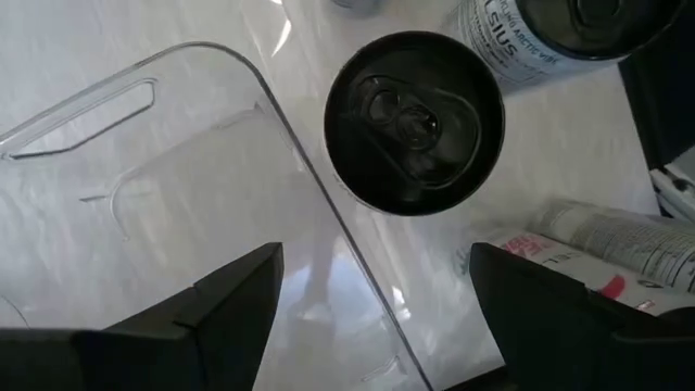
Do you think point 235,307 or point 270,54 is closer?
point 235,307

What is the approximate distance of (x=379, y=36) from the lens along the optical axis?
252 millimetres

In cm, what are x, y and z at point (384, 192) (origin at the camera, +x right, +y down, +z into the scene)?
(1.2, -0.2, 12.3)

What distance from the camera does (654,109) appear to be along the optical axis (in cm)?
26.8

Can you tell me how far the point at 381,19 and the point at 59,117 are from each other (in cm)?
24.1

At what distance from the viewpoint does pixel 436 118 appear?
0.121 meters

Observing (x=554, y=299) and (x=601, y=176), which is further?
(x=601, y=176)

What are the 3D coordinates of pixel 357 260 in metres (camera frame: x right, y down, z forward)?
(0.006, 0.047, 0.273)

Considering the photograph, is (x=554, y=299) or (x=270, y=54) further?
(x=270, y=54)

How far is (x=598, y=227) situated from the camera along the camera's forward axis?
0.207 m

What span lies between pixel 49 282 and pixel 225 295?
285 mm

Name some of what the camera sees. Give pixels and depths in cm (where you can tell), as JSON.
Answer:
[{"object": "clear plastic tray", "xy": [163, 196]}, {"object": "upright silvery cylindrical soda can", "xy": [414, 123], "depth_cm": 12.1}]

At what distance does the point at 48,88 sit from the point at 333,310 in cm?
26.2

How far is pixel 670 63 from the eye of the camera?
0.867 ft

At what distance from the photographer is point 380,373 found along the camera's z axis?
0.286 metres

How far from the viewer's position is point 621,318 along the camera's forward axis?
0.062 m

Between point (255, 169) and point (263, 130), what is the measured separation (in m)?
0.029

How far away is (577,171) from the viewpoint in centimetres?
27.2
